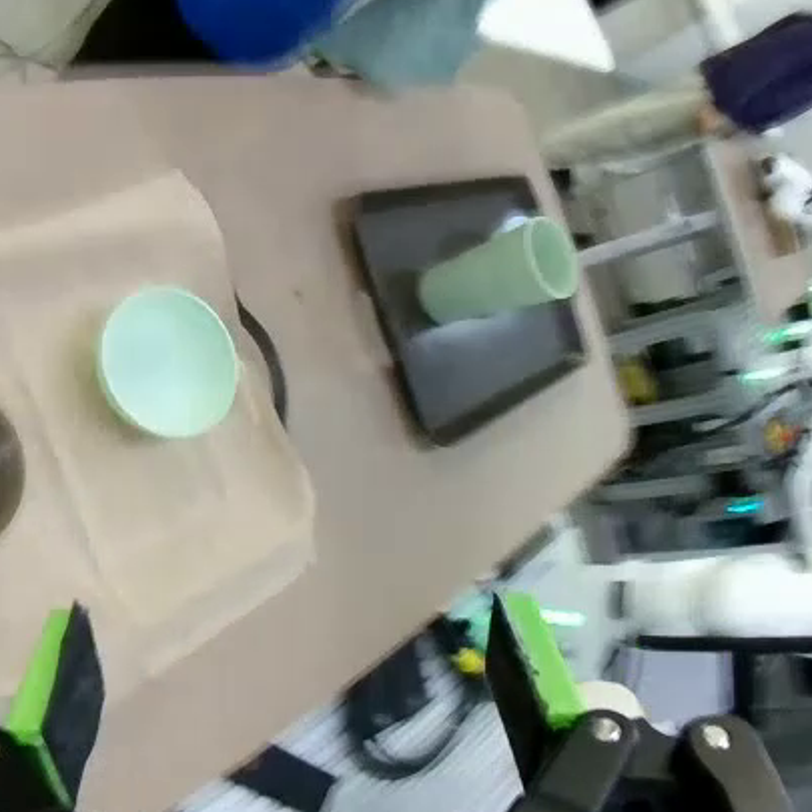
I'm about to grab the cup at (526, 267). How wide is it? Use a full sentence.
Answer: A gripper closing on the cup at (526, 267) needs an opening of about 7.5 cm.
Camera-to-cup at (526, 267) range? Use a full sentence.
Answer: The cup at (526, 267) appears at a camera distance of 68.3 cm.
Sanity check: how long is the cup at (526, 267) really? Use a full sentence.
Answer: The object referred to as the cup at (526, 267) is roughly 17.6 cm long.
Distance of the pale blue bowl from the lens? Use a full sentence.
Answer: The distance from the camera to the pale blue bowl comes out to 53.6 cm.
